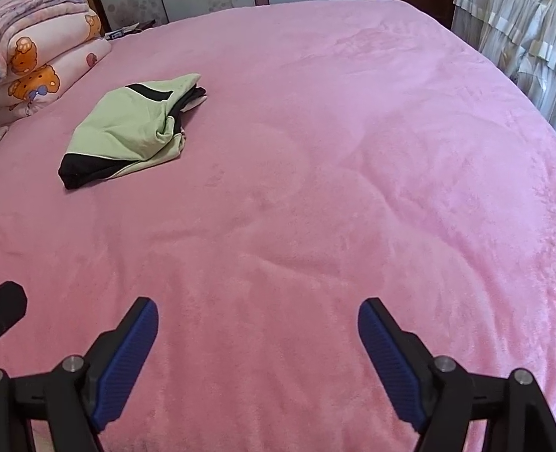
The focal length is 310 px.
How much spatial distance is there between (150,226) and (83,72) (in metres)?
1.17

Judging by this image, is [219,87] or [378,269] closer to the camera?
[378,269]

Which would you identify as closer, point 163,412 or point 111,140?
point 163,412

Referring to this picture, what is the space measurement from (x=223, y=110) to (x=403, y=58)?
0.48 meters

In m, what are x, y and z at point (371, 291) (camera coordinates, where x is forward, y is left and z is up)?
(0.319, -0.103, -0.072)

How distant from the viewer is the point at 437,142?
43.7cm

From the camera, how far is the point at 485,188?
1.200 ft

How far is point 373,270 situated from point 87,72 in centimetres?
144.1

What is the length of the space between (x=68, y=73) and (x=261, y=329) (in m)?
1.33

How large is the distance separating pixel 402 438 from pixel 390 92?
58.8 centimetres

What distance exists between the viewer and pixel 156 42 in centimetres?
111.7

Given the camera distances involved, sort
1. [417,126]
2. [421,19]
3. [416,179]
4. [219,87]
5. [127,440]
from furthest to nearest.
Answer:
[421,19] > [219,87] > [417,126] > [416,179] > [127,440]

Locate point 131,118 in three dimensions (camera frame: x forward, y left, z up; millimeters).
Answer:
(562, 305, 225)

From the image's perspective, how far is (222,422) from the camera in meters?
0.25

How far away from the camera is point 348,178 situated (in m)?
0.42

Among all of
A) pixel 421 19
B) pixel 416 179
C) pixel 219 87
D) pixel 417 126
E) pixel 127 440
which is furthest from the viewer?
pixel 421 19

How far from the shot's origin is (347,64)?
66.0 cm

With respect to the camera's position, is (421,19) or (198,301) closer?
(198,301)

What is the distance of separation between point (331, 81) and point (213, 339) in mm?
557

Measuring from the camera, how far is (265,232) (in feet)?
1.26

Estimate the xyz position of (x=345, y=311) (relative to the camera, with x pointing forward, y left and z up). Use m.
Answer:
(0.310, -0.072, -0.090)

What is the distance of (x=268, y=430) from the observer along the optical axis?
0.801 ft

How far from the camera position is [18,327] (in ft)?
1.05
